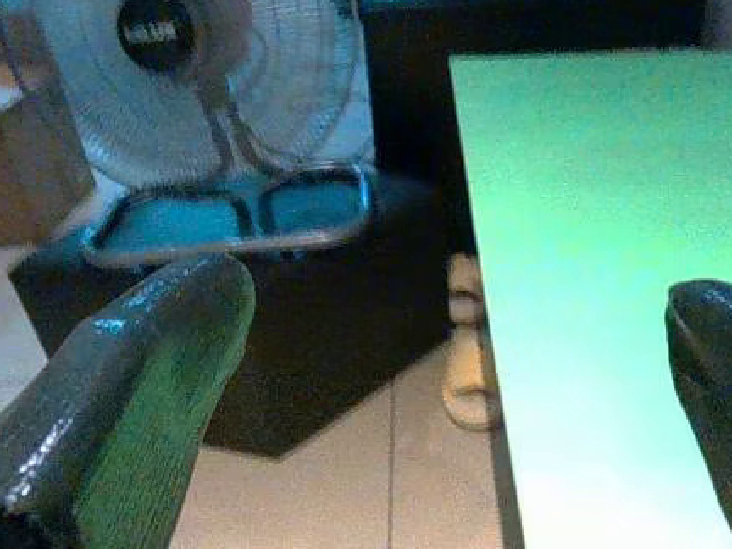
Query: Point <129, 31> and point <641, 4>: which is further from the camera?
Result: point <641, 4>
Query: What's the range from the camera to point <212, 194>, in inches? Leave out the unit.
Result: 37.4
Query: Estimate depth: point <463, 397>. (in inches) Leave out the unit.
Result: 38.3
Query: please estimate depth for point <16, 14>
(in inches) Leave out the unit.
Result: 29.9
Query: How do point <505, 143> and point <234, 72> compare, which is closer to the camera?
Result: point <505, 143>
Query: What is the direct line distance between point <641, 4> and point <212, 194>, in inches? Leave out the unit.
Result: 26.3
